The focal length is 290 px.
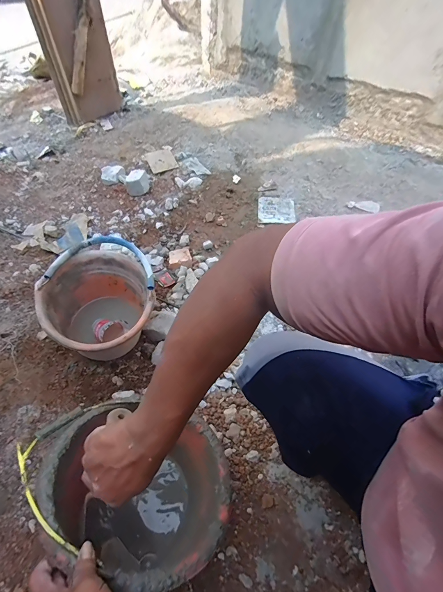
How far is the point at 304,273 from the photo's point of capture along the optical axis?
0.236m

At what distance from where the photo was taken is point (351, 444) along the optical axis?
0.360 m

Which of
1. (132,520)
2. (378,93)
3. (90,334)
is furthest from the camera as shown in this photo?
(378,93)

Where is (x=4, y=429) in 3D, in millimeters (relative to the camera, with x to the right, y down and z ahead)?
(-503, 308, 632)

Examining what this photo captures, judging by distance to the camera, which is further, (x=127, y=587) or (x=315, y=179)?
(x=315, y=179)

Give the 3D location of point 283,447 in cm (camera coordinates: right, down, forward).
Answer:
(9.3, 22.8, 42.3)

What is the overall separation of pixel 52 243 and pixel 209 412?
2.777 ft

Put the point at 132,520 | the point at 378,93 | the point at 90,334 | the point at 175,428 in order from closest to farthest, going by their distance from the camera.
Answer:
the point at 175,428 < the point at 132,520 < the point at 90,334 < the point at 378,93

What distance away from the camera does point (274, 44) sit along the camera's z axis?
208.6 centimetres

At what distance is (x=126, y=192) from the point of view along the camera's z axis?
1311 mm

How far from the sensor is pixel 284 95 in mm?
2204

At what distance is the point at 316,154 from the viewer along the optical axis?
1.613 meters

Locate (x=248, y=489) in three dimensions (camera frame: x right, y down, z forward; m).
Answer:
(0.060, 0.426, 0.612)

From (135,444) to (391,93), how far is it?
2335 mm

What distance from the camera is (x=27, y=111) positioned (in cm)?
217.4

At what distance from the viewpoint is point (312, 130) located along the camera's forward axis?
1.842 metres

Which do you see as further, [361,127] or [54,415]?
[361,127]

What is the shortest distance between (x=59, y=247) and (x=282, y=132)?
1.467 metres

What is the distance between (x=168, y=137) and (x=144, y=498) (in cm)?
179.8

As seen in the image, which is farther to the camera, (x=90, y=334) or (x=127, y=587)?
(x=90, y=334)

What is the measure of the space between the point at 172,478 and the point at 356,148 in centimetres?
190.3

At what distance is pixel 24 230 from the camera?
1174mm

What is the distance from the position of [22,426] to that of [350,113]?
2407mm
